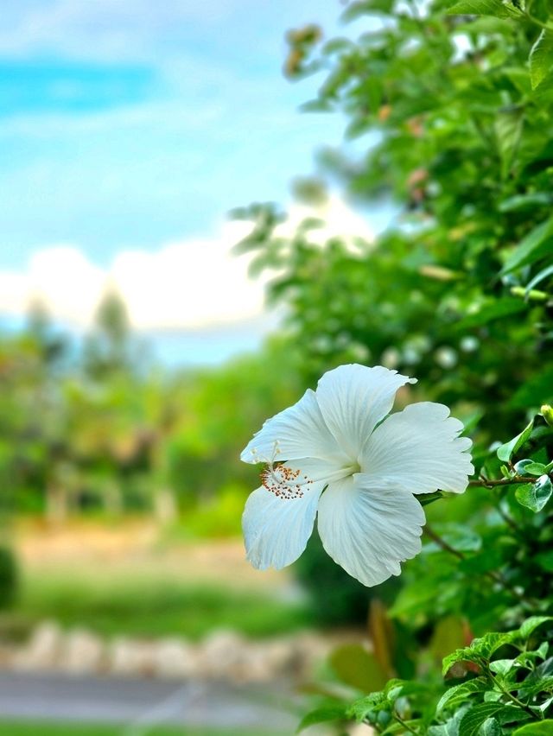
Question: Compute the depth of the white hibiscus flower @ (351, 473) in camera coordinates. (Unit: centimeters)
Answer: 65.1 cm

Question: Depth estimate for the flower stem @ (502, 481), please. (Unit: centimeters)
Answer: 61.4 cm

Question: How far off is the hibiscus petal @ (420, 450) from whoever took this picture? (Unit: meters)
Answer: 0.619 m

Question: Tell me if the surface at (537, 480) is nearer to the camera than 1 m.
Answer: yep

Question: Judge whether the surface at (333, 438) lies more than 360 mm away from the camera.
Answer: yep

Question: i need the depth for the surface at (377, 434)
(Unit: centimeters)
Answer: 63.5 cm

